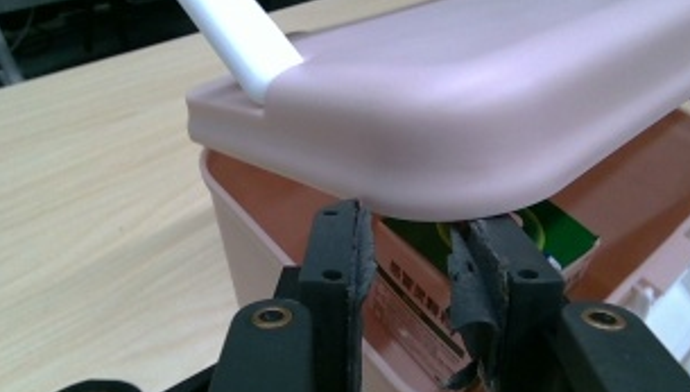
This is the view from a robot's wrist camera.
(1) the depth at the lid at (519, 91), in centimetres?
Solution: about 9.7 centimeters
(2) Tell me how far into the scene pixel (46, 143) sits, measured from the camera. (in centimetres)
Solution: about 41.7 centimeters
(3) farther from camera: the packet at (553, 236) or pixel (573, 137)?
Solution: the packet at (553, 236)
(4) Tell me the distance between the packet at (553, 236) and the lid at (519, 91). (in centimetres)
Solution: about 16.4 centimeters
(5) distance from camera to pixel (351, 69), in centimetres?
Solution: about 12.2 centimeters
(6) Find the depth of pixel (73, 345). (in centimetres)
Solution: about 28.0 centimeters
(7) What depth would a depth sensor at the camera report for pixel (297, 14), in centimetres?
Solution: about 62.8 centimeters
